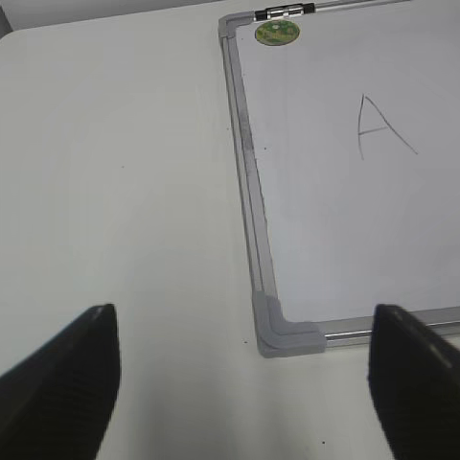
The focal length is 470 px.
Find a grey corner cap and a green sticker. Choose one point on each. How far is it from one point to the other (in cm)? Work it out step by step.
Grey corner cap: pixel (229, 23), depth: about 60.0 cm
Green sticker: pixel (276, 33), depth: about 57.6 cm
Gap across the image: about 6.1 cm
Depth gap = 60.0 - 57.6 = 2.4 cm
Straight-line distance = sqrt(gap across the image^2 + depth gap^2) = sqrt(6.1^2 + 2.4^2) = 6.6 cm
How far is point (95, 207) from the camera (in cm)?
44.6
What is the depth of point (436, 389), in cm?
8.4
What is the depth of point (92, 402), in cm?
10.2
